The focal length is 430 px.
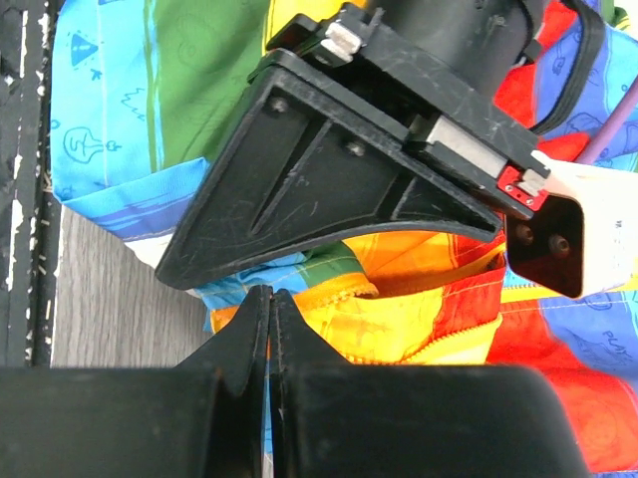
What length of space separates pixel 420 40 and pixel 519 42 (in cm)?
3.6

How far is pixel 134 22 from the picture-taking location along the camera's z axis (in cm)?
17.0

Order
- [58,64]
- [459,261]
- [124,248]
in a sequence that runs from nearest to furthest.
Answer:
[58,64], [124,248], [459,261]

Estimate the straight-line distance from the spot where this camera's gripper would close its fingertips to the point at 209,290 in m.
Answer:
0.029

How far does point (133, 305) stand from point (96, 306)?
1.7 cm

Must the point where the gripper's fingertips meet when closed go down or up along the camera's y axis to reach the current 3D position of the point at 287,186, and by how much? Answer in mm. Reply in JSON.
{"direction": "up", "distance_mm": 36}

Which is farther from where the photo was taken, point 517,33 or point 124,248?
point 124,248

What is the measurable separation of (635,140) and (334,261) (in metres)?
0.192

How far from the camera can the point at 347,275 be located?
162mm

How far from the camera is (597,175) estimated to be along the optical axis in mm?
145

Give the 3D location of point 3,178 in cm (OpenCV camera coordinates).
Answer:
(-14.3, -2.7, 18.1)

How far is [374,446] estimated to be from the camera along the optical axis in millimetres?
31

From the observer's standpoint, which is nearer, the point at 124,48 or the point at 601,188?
the point at 601,188

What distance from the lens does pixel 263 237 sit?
0.466 ft

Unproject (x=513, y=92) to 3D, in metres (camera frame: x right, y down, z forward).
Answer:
(0.110, -0.084, 0.256)

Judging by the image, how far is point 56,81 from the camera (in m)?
0.167

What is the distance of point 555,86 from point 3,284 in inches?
12.19

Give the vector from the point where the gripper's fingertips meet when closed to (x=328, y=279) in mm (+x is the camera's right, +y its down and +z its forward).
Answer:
(21, -5, 8)

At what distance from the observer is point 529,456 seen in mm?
31

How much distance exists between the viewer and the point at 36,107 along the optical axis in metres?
0.184

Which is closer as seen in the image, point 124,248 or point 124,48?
point 124,48

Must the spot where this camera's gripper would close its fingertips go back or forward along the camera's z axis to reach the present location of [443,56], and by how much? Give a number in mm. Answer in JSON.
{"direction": "back", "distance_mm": 18}

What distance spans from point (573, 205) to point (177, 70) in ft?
0.504

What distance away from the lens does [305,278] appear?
0.502 feet

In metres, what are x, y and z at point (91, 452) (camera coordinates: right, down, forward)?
(-0.016, 0.015, 0.028)

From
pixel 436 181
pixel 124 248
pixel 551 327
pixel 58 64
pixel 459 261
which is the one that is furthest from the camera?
pixel 551 327

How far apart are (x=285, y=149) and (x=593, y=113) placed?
223mm
